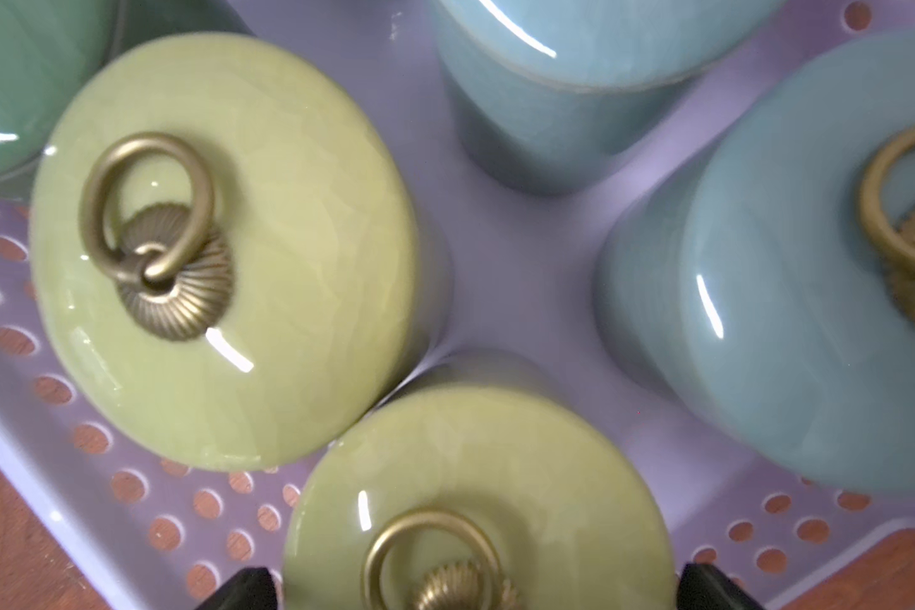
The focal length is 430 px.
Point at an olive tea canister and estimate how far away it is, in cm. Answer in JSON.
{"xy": [243, 276], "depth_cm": 7.1}
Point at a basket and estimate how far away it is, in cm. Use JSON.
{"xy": [159, 526], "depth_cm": 10.6}
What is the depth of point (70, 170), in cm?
7.6
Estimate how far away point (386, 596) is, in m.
0.078
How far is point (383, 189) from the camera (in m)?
0.074
